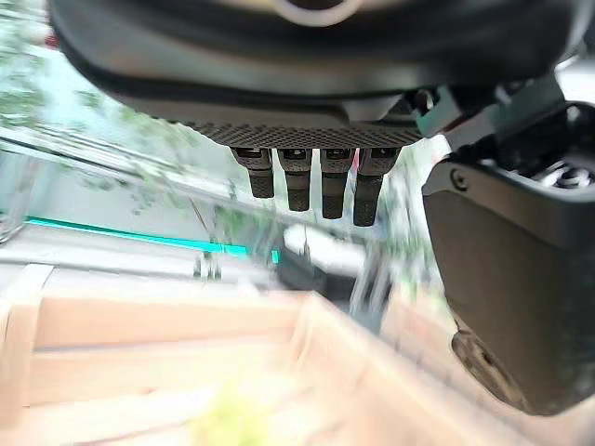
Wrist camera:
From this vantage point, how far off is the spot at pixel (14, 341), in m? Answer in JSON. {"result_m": 0.262}
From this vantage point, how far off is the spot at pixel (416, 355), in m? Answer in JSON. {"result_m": 0.631}
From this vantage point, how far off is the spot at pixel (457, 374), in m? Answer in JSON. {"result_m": 0.551}
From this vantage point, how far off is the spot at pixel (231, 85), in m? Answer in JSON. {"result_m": 0.052}
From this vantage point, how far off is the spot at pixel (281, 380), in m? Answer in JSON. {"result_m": 0.424}
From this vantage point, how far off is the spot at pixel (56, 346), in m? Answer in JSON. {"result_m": 0.303}
